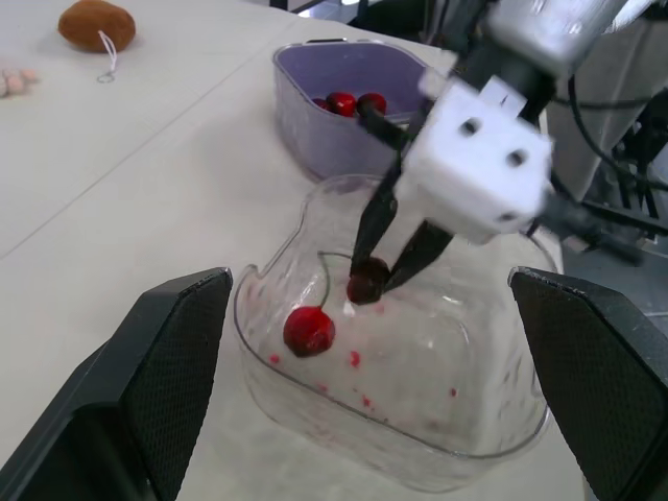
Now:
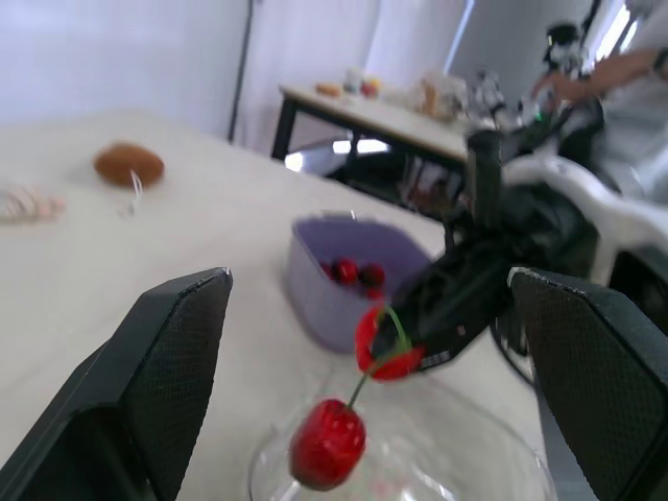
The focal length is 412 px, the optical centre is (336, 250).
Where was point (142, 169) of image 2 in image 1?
[112, 29]
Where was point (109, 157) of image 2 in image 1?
[73, 19]
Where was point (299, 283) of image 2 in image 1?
[286, 117]
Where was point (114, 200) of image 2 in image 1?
[89, 67]
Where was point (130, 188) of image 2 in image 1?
[104, 52]
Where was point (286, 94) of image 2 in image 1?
out of view
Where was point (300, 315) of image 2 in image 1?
[295, 154]
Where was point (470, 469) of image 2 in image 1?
[475, 275]
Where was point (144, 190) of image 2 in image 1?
[119, 53]
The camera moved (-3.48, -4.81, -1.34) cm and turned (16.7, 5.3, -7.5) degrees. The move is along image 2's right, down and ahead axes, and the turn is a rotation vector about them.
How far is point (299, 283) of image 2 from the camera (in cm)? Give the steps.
Match in image 1: (286, 117)
Lens distortion: small
Without the rotation = (286, 117) rotated by (-16.7, -5.3, 7.5) degrees = (260, 233)
Shift in y = 233 - 283 = -50 px
Pixels from centre = 233 - 250 = -17 px
Depth = (focal length * move down - pixels from centre * move ahead) / shift = (412 * (-4.81) - (-17) * (-1.34)) / (-50) = (-1981.72 - 22.78) / (-50) = -2004.5 / (-50) = 40.1 cm
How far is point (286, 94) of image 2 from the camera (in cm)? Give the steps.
Match in image 1: out of view, so can't triangulate
Depth by eye ~ 132.7 cm
